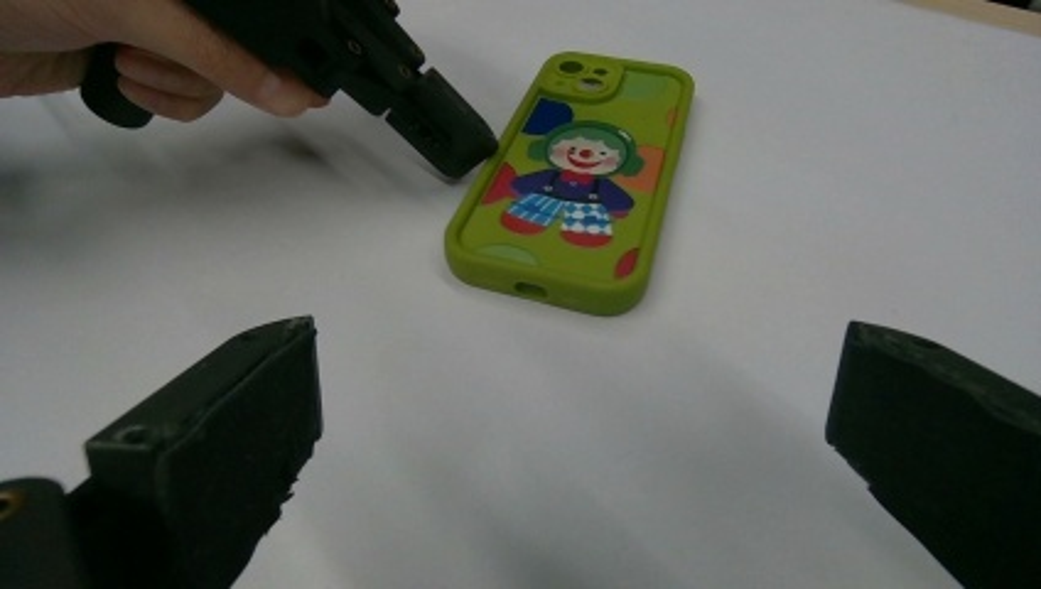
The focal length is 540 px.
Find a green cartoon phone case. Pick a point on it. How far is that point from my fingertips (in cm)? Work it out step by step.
Where the fingertips would meet: pixel (562, 325), depth ≈ 11.2 cm
Green cartoon phone case: pixel (551, 236), depth ≈ 19.7 cm
Forward = object depth - fingertip depth = 19.7 - 11.2 = 8.5 cm
Right of the fingertips ≈ 0.3 cm
Down from the fingertips ≈ -2.8 cm
Total distance = √(forward² + right² + down²) = √(8.5² + 0.3² + (-2.8)²) = 9.0 cm
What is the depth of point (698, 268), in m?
0.197
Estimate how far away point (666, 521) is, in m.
0.142
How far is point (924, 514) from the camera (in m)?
0.073
